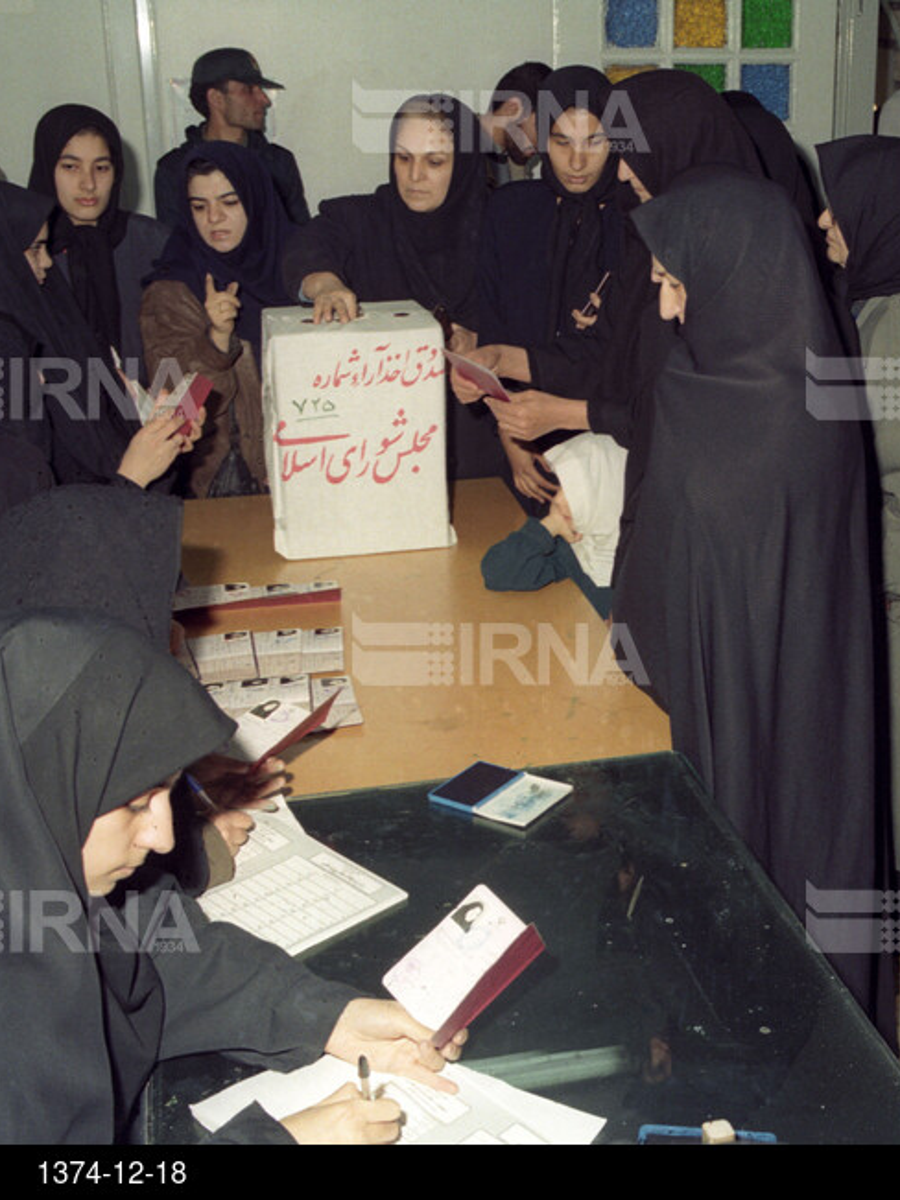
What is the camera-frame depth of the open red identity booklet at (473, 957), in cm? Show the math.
Opposite edges: (410, 1016), (515, 912)
Physical size across the line of sight ≈ 15.5 cm
Size in pixels = sqrt((515 - 410)^2 + (1016 - 912)^2) = 148 px
Focal length ≈ 1310 px
Distance = focal length * physical size / size in pixels = 1310 * 15.5 / 148 = 137.2 cm
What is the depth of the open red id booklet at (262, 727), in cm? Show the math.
Opposite edges: (227, 757), (293, 700)
Physical size across the line of sight ≈ 12.0 cm
Size in pixels = sqrt((293 - 227)^2 + (757 - 700)^2) = 87 px
Distance = focal length * physical size / size in pixels = 1310 * 12.0 / 87 = 180.7 cm
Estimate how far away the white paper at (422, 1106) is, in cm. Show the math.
Opposite edges: (193, 1104), (604, 1127)
Physical size across the line of sight ≈ 38.2 cm
Size in pixels = sqrt((604 - 193)^2 + (1127 - 1104)^2) = 412 px
Distance = focal length * physical size / size in pixels = 1310 * 38.2 / 412 = 121.5 cm
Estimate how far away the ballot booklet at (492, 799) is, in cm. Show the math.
Opposite edges: (428, 800), (572, 789)
Physical size across the line of sight ≈ 19.1 cm
Size in pixels = sqrt((572 - 428)^2 + (800 - 789)^2) = 144 px
Distance = focal length * physical size / size in pixels = 1310 * 19.1 / 144 = 173.8 cm
